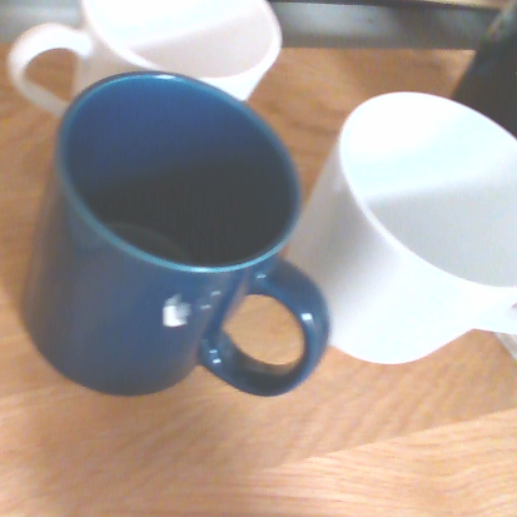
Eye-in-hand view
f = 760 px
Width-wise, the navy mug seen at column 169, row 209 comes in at 9.2 centimeters.
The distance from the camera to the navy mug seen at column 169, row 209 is 33.7 centimeters.
